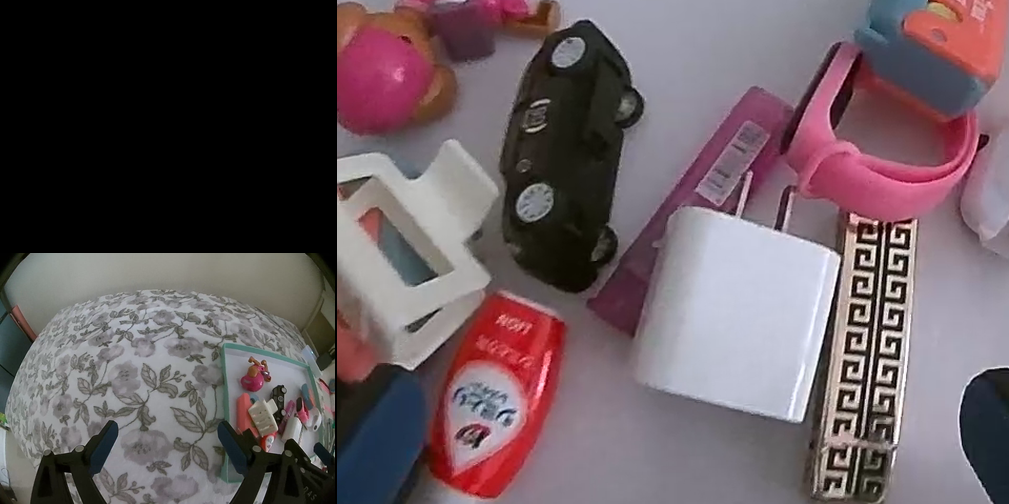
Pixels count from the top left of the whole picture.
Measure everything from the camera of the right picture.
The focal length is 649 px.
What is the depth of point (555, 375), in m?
0.159
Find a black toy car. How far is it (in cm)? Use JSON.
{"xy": [566, 156], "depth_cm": 16.6}
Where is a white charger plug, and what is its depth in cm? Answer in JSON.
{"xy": [740, 313], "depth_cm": 14.3}
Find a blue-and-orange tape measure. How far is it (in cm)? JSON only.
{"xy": [939, 29], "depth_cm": 16.1}
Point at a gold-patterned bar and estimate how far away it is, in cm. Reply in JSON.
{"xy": [866, 366], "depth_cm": 15.4}
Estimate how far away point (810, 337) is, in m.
0.146
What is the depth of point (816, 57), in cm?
20.8
